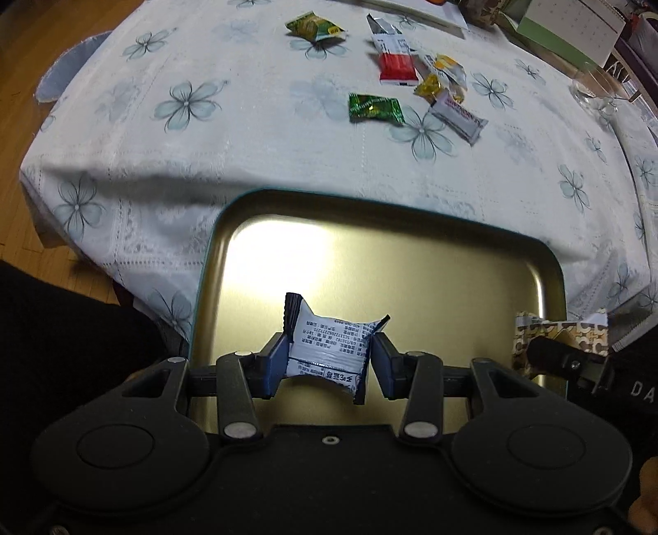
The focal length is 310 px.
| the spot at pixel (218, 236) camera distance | 0.21m |
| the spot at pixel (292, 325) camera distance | 0.15m |
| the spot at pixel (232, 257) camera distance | 0.22m |
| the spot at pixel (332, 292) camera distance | 0.23m |
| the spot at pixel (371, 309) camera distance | 0.23m |
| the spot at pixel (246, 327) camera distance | 0.21m |
